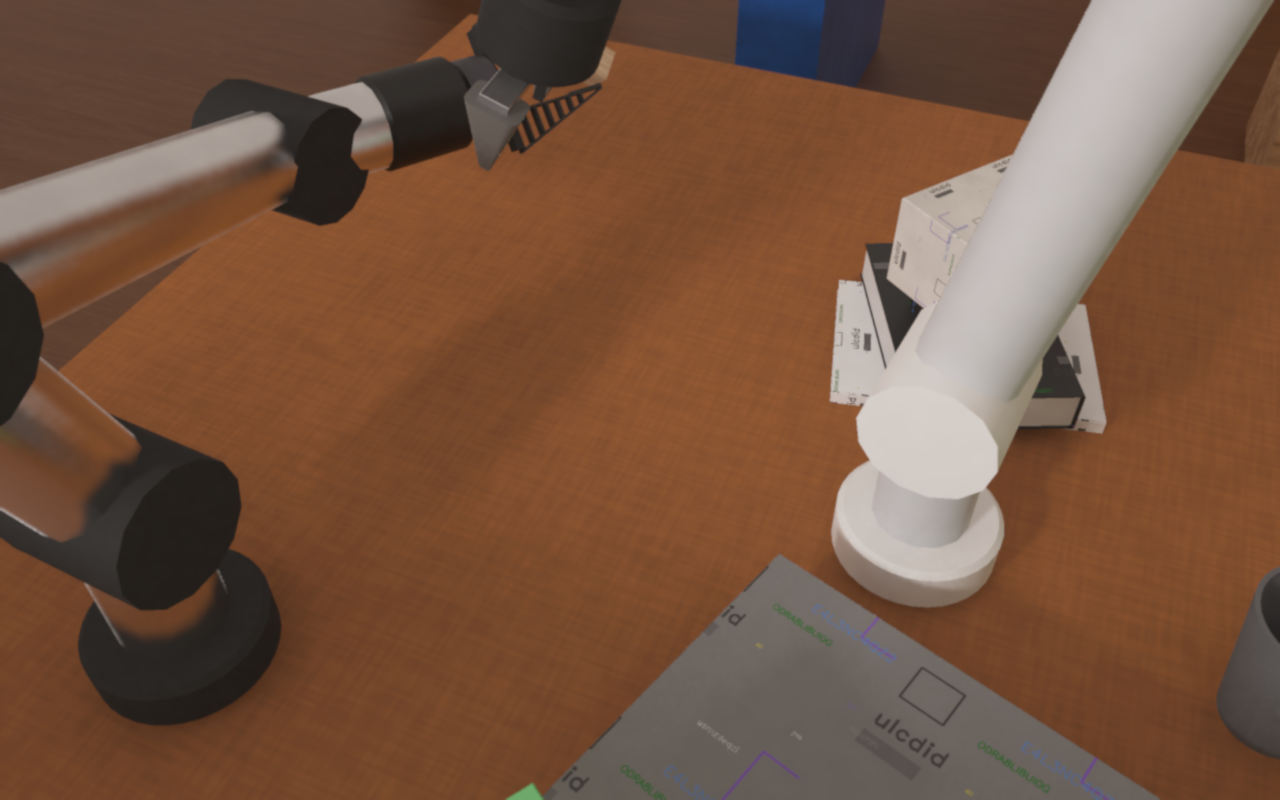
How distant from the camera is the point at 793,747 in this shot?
569 mm

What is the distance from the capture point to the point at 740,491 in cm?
76.6

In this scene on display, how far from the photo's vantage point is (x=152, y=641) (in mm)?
618

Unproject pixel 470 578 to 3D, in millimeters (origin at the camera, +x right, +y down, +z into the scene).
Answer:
(-109, 115, 715)

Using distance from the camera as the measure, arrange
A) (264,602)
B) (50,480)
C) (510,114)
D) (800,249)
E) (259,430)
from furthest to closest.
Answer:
(800,249) > (259,430) > (264,602) > (510,114) > (50,480)

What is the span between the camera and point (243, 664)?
639mm

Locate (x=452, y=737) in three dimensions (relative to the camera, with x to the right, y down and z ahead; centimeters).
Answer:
(-10.7, 19.3, 63.5)

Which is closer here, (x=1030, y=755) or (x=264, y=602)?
(x=1030, y=755)

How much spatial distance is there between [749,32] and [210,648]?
1.595 metres

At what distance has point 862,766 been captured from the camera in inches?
22.09

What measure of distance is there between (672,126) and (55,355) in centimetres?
118.5

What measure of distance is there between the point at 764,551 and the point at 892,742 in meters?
0.183

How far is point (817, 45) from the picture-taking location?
1.919 metres

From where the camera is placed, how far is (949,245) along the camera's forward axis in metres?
0.736

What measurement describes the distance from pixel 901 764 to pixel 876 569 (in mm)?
147

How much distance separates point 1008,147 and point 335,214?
65.3 cm

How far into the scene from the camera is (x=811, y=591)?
63.8 centimetres

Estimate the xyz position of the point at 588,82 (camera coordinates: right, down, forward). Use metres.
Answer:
(-0.043, -0.263, 0.920)

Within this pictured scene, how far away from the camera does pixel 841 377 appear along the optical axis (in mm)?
832

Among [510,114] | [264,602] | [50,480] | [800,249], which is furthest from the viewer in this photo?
[800,249]

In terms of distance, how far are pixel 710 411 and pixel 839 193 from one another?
313mm

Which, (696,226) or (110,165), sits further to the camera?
(696,226)

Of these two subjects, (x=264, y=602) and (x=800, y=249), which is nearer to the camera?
(x=264, y=602)
